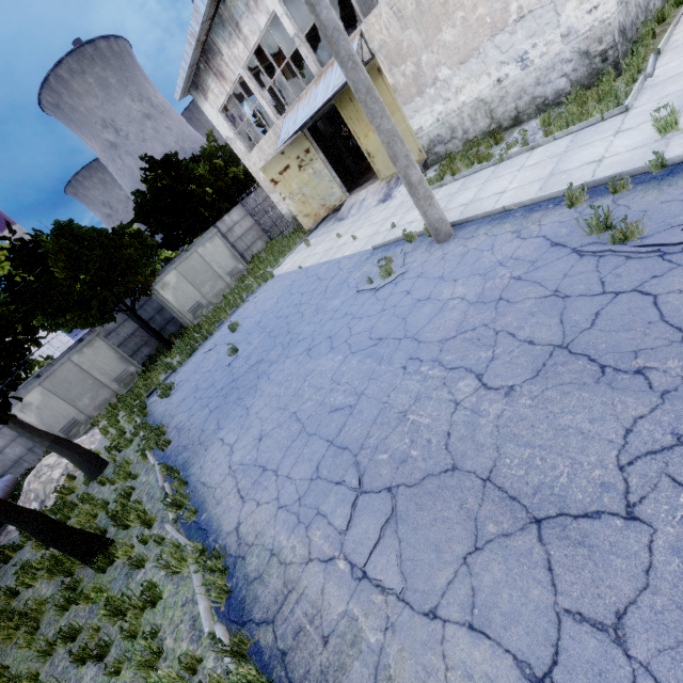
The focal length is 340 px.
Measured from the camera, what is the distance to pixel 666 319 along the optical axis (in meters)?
3.69

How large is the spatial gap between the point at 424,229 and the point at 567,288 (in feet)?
15.6

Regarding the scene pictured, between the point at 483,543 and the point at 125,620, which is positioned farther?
the point at 125,620

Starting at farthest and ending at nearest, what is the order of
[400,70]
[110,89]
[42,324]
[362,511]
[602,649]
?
[110,89]
[42,324]
[400,70]
[362,511]
[602,649]

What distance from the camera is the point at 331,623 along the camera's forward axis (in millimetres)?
3541

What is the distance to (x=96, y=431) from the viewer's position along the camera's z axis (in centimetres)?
1614

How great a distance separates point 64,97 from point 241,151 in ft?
268

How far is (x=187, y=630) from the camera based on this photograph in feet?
15.2

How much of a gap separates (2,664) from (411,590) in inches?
347

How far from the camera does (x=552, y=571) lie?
2.78 meters

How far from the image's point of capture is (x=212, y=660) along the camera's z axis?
4070 mm

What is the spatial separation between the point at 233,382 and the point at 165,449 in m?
2.59

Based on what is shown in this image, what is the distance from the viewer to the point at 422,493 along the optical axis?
156 inches

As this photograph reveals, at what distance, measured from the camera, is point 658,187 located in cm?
521

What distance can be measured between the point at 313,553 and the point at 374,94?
26.5ft

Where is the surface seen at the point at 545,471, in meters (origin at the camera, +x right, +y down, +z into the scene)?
(2.00, 1.27, 3.34)

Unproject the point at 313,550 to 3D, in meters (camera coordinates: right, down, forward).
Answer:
(-0.36, 2.64, 4.32)

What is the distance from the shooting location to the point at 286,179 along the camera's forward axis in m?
17.9

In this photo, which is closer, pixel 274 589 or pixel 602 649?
pixel 602 649

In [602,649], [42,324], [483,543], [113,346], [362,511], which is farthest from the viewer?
[42,324]

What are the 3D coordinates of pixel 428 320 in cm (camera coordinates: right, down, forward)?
(163, -39, 640)

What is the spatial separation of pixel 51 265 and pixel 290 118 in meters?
12.6

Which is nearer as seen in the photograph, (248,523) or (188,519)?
(248,523)
